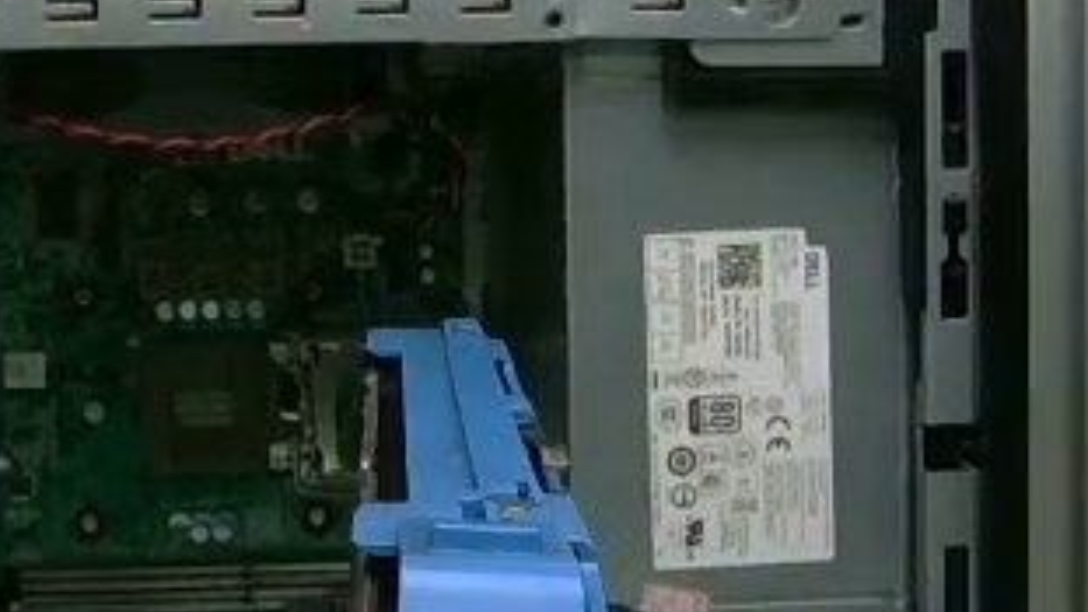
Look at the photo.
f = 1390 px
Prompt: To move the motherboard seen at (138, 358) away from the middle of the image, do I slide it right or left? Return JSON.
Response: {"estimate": "left"}

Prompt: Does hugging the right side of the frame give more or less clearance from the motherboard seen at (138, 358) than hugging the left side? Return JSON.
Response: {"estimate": "more"}

